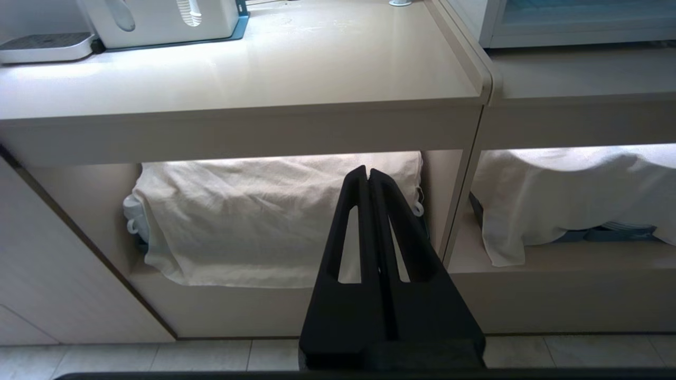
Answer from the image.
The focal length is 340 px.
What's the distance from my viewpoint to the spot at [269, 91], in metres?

0.556 metres.

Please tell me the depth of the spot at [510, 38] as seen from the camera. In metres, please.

0.584 metres.

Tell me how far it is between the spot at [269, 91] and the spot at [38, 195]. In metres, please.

0.506 metres.

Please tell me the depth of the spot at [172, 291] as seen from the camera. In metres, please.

0.942 metres.

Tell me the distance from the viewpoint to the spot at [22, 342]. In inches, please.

45.8 inches.

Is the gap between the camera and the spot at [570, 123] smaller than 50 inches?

Yes.

